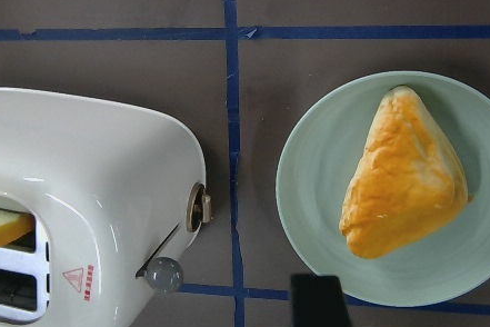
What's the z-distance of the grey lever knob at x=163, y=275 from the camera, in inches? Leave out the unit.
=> 12.9
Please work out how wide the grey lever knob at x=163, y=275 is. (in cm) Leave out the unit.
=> 2.5
